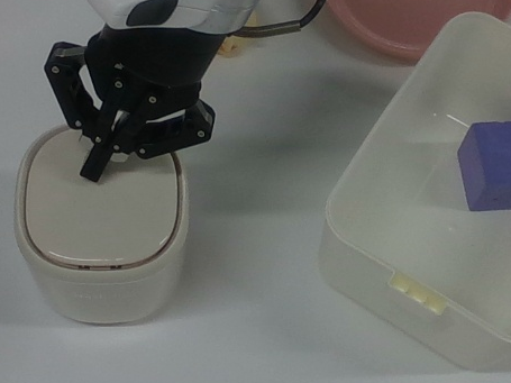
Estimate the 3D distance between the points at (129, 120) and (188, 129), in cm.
4.2
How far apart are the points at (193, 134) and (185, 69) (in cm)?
7.4
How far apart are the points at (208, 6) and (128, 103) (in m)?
0.127
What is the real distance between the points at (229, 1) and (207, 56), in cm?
5.7
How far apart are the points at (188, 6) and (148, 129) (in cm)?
16.1
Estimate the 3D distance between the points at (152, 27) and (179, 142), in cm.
11.4
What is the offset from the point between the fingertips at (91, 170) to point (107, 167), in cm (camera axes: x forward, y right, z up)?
-1.3, 1.3, 0.2
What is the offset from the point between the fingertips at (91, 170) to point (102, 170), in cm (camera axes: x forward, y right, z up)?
-1.7, 1.0, 0.0
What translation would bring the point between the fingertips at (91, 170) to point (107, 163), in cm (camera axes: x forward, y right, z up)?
-1.7, 1.3, 0.5
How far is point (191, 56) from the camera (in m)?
0.634
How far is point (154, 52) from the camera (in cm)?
63.0
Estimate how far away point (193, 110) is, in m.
0.699
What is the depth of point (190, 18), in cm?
59.5
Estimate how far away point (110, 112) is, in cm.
69.5
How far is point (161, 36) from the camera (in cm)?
62.2
